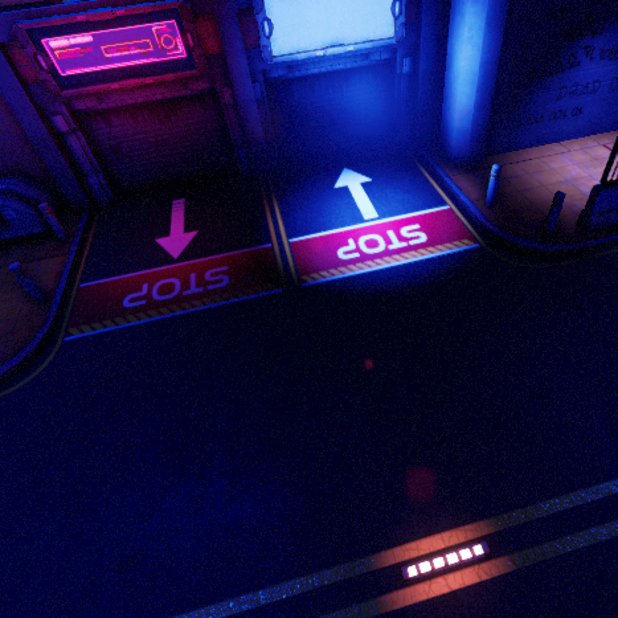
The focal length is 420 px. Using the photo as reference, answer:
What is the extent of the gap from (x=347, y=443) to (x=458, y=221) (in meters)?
6.60

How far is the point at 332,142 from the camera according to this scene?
1377 cm

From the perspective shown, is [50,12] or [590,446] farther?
[50,12]

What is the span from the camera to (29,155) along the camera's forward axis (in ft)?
39.6

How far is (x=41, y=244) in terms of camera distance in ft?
39.1

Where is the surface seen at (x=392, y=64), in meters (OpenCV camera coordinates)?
(2.51, -7.23, 12.39)

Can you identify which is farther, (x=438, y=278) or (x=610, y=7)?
(x=610, y=7)

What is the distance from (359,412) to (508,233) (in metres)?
5.79

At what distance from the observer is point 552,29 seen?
1012 centimetres

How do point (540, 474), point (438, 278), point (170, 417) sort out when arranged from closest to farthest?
point (540, 474), point (170, 417), point (438, 278)

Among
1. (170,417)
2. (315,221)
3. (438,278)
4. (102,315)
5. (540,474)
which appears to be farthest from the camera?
(315,221)

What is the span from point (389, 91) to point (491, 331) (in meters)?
8.80

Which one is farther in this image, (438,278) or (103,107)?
(103,107)

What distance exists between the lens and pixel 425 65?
11759mm

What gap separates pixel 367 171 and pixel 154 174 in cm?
655

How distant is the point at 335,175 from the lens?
42.5 feet

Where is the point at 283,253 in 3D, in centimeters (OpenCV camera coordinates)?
(-57, -137, 1056)

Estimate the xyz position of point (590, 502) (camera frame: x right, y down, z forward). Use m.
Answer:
(3.97, 2.72, 5.59)

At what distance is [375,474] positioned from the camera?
638 centimetres

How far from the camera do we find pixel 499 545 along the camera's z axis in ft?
17.8

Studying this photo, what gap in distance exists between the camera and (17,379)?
29.1ft

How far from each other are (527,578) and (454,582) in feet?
3.02

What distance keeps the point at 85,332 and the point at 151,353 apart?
1805 mm
